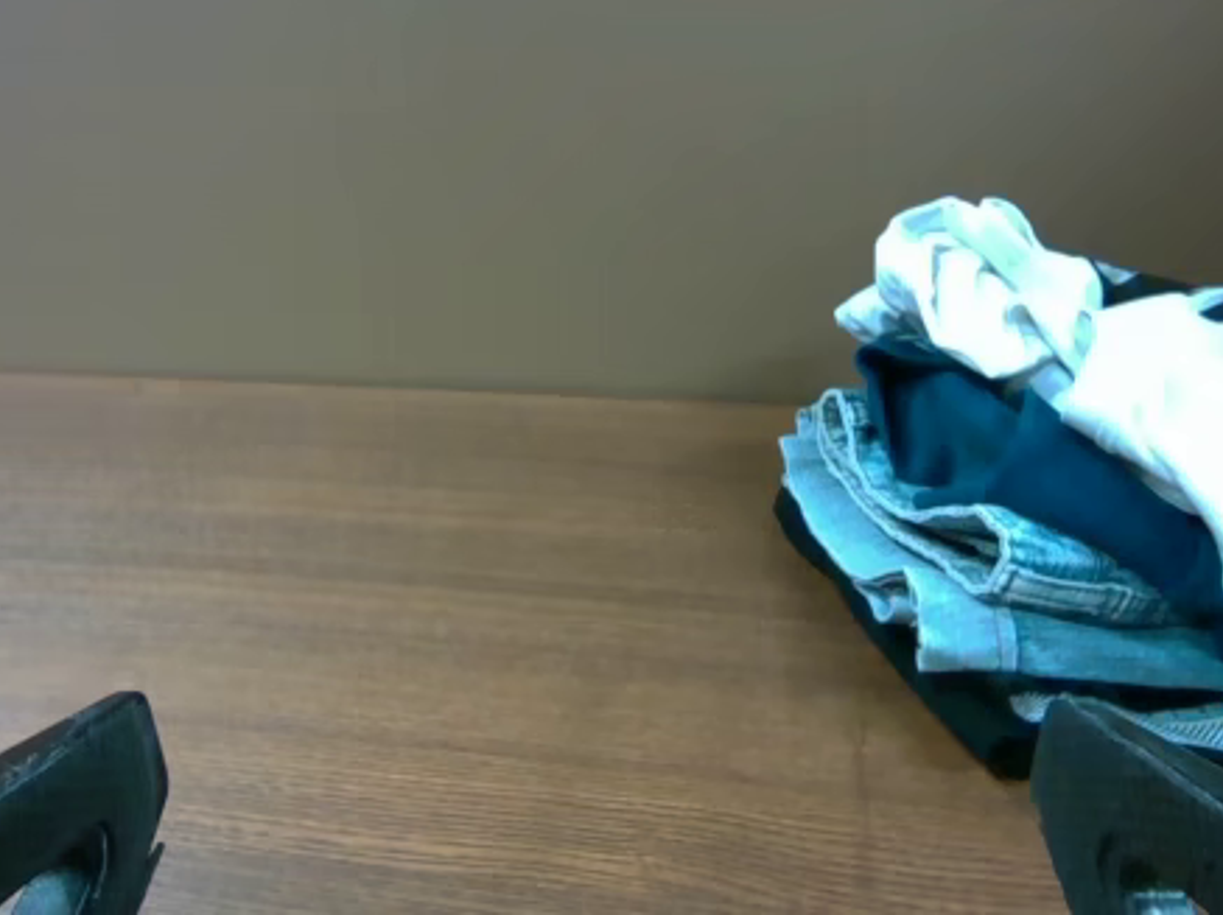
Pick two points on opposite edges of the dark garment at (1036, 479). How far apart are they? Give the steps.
Physical span ≈ 15.4 cm
Opposite edges: (867, 397), (1222, 570)
Apparent span = √((1222 − 867)² + (570 − 397)²) = 395 px
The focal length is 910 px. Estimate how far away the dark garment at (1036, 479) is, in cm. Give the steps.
Distance from the camera = focal length × physical span ÷ apparent span = 910 × 15.4 ÷ 395 = 35.5 cm
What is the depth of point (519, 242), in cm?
60.3
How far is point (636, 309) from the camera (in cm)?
61.8
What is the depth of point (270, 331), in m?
0.651
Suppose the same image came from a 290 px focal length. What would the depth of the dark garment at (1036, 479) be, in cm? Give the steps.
Distance from the camera = focal length × physical span ÷ apparent span = 290 × 15.4 ÷ 395 = 11.3 cm
